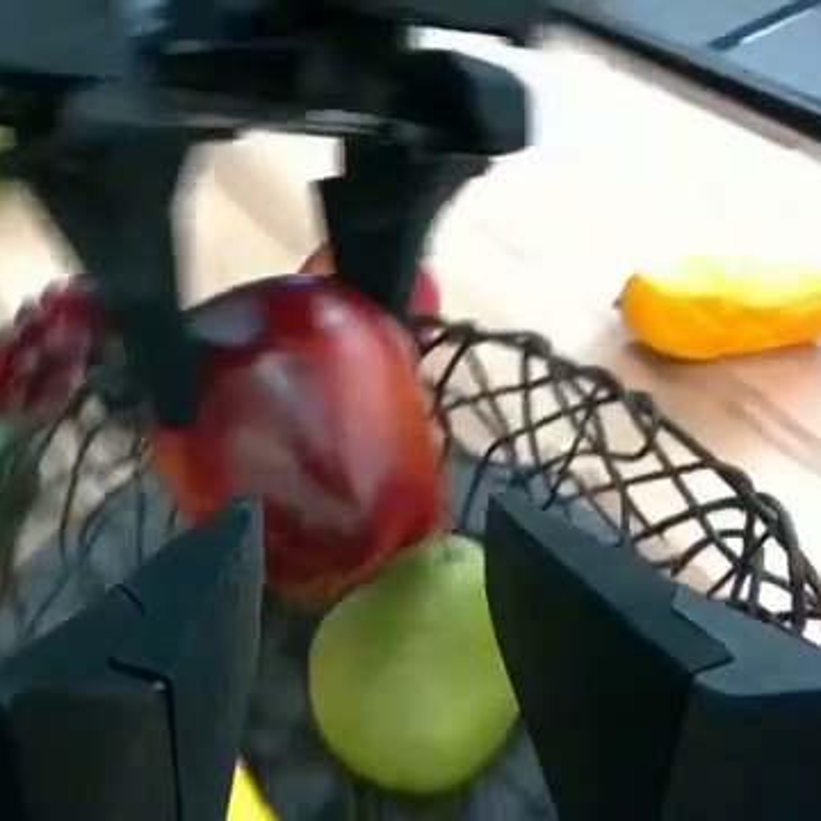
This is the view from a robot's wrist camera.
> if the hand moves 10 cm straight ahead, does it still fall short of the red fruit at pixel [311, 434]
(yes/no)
No.
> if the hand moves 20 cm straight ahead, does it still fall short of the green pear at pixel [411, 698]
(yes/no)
No.
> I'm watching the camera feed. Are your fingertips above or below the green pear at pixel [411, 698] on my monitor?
In the image, the fingertips are above the green pear at pixel [411, 698].
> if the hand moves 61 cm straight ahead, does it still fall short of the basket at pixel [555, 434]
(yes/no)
No.
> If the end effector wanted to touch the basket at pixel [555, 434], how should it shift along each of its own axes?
You'd move 11.1 cm right, 9.3 cm down and 26.8 cm forward.
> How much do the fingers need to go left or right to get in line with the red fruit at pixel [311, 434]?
That's 1.3 cm left.
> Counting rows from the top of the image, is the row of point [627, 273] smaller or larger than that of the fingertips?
The row number is smaller for point [627, 273].
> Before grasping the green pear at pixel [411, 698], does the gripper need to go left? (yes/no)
No.
